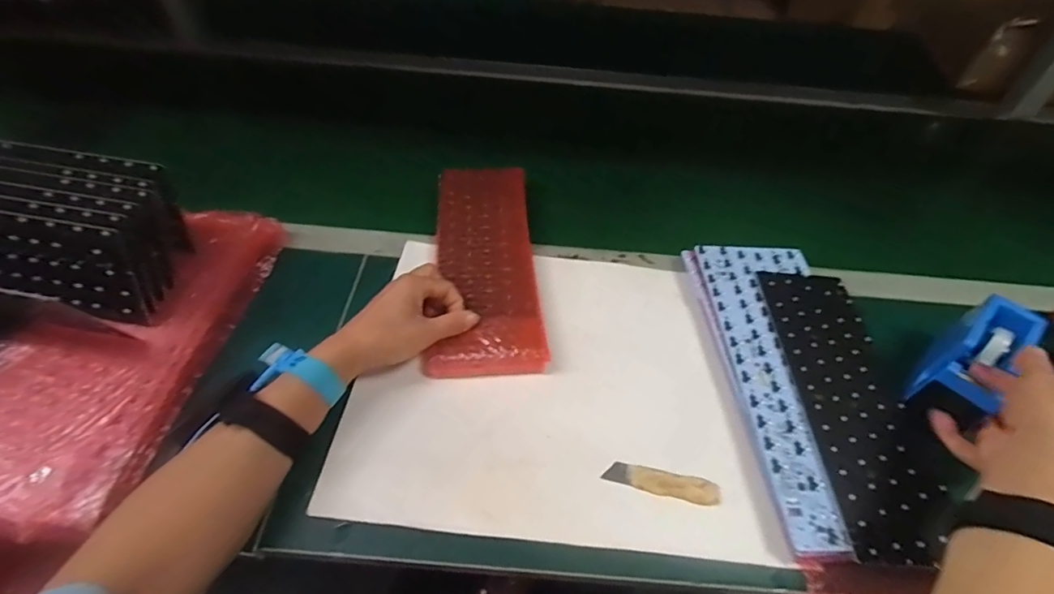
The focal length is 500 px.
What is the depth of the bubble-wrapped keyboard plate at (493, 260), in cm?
54.1
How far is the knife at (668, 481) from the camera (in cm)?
40.2
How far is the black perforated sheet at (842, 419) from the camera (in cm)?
44.1
